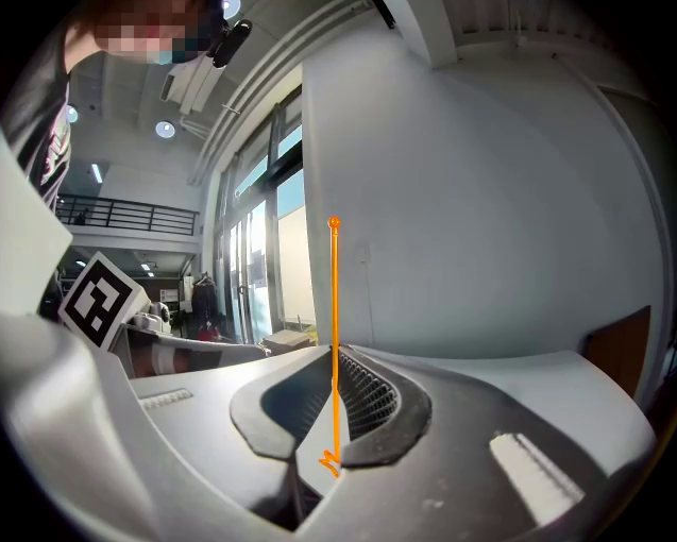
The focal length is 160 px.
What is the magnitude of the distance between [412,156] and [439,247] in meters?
0.488

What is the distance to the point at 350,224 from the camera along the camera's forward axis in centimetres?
89.9

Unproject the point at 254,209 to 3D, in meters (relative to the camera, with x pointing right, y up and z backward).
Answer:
(-1.269, 0.921, -2.179)

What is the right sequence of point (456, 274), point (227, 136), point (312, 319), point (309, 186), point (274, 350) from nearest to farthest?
point (456, 274)
point (274, 350)
point (309, 186)
point (312, 319)
point (227, 136)

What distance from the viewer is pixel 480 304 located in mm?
527

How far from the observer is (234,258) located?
2.488 m

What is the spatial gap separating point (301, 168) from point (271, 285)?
144.3cm

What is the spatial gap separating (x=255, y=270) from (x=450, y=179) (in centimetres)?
226.2

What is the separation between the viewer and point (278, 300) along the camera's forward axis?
5.862 feet

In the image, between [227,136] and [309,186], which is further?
[227,136]

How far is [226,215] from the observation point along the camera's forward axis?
271.2 cm

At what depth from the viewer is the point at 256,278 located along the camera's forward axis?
6.764ft

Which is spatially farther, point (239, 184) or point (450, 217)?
point (239, 184)

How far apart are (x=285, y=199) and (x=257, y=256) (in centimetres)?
85.2

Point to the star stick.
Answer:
(335,318)

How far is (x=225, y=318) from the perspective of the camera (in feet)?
8.830

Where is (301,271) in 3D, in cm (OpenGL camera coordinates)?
(-37.0, -0.6, -157.3)

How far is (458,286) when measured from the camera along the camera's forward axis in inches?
23.05
